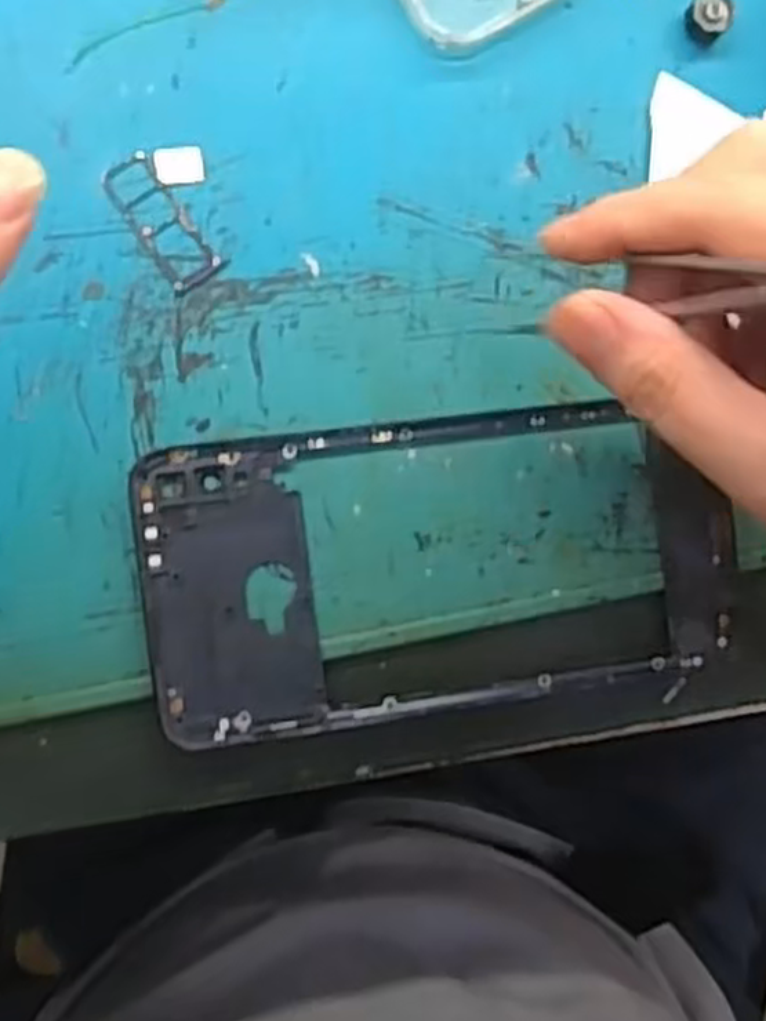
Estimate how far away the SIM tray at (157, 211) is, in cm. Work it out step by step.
Opposite edges: (136, 150), (213, 280)
Physical span ≈ 4.2 cm
Apparent span = √((213 - 136)² + (280 - 150)²) = 151 px
Focal length ≈ 1040 px
Depth = focal length · physical span / apparent span = 1040 · 4.2 / 151 = 28.9 cm
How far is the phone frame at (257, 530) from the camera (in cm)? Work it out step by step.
Opposite edges: (142, 606), (734, 530)
Physical span ≈ 17.5 cm
Apparent span = √((734 - 142)² + (606 - 530)²) = 597 px
Depth = focal length · physical span / apparent span = 1040 · 17.5 / 597 = 30.5 cm
